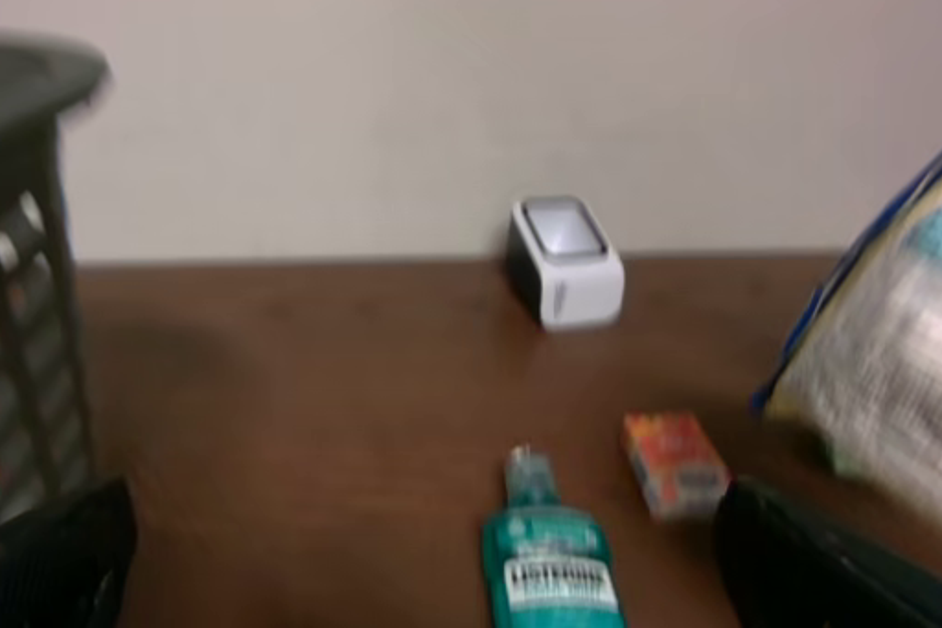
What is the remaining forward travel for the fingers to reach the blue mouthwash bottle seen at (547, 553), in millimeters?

Looks like 165 mm.

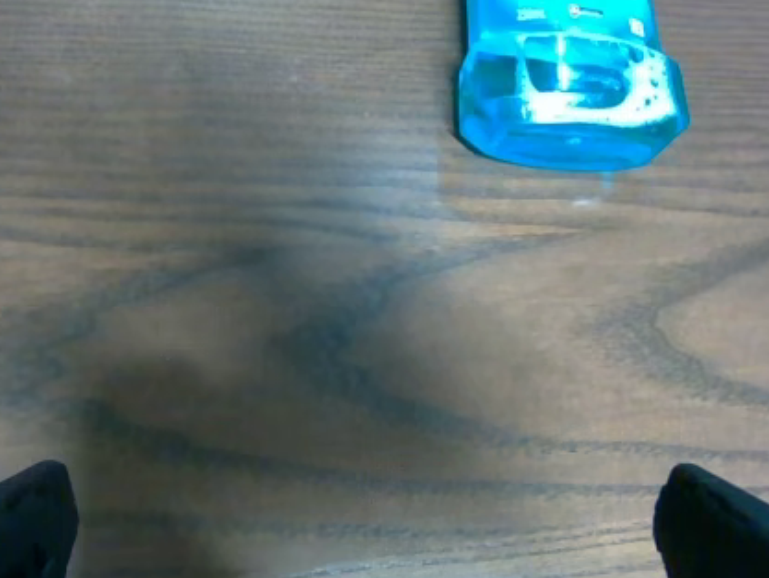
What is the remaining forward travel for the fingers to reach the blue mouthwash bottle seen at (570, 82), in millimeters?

Looks like 126 mm.

